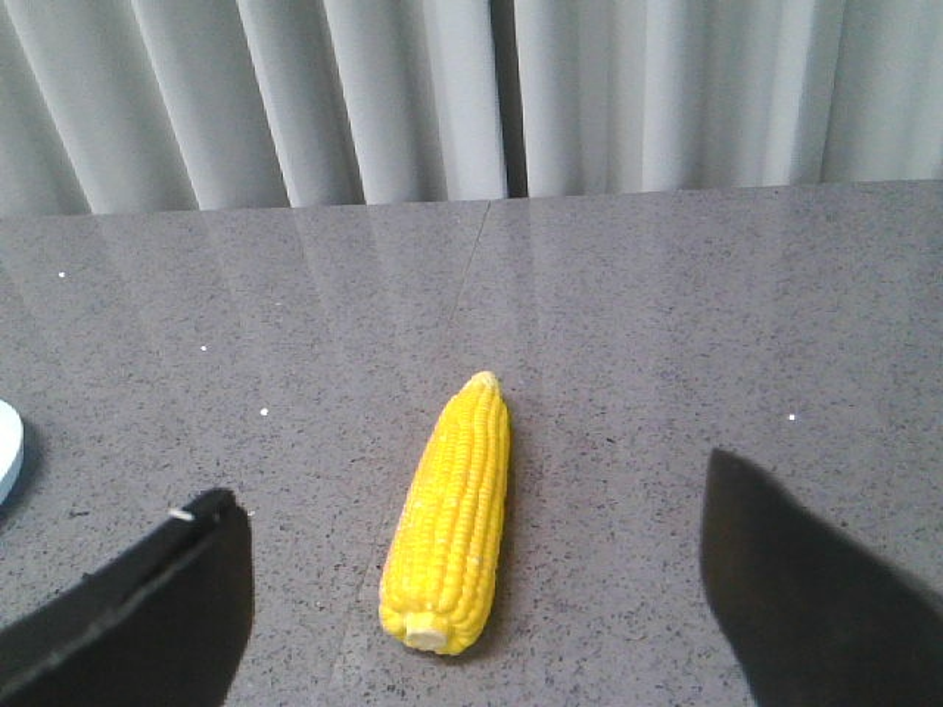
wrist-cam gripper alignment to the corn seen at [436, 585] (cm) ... left by 1.7; down by 13.6
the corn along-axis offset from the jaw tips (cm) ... 15.4
